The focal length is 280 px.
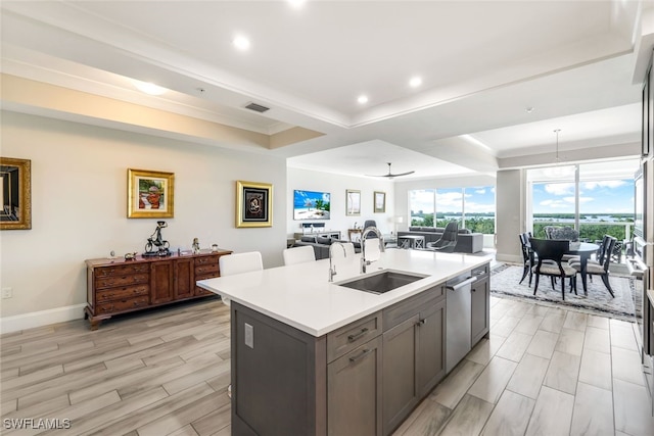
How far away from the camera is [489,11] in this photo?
1.93 meters

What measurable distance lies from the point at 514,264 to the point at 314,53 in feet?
23.5

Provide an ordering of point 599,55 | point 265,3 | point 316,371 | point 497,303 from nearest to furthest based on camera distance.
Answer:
1. point 316,371
2. point 265,3
3. point 599,55
4. point 497,303

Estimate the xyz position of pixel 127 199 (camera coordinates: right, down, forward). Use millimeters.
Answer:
(-2764, -254, 3867)

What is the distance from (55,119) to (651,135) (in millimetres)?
5767

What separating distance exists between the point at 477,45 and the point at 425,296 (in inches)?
82.4

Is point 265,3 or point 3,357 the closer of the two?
point 265,3

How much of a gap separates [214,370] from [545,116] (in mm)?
4552

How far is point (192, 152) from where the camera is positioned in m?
4.46

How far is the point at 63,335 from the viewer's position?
310cm

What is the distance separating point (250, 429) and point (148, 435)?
0.71 meters

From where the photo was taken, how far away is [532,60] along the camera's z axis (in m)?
2.48

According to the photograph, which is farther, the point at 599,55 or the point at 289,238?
the point at 289,238

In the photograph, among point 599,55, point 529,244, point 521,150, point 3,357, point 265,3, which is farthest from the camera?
point 521,150

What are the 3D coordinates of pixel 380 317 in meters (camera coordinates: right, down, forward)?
(0.30, 0.56, 1.58)

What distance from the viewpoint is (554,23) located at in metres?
2.05

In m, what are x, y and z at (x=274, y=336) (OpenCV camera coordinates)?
(-0.28, 0.62, 1.46)

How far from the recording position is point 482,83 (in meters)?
2.74

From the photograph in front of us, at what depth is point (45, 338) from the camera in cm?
302

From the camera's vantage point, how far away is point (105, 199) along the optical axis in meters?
3.71

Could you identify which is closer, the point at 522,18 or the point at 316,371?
the point at 316,371

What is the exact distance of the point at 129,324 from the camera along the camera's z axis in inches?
135

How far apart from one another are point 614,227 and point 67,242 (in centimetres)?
1115
